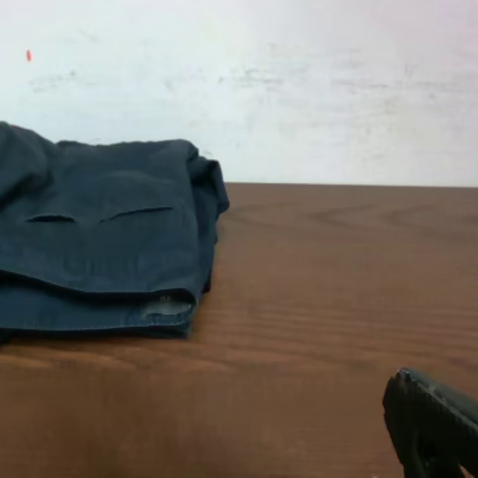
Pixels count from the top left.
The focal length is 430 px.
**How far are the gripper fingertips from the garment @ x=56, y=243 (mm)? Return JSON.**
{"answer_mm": 233}

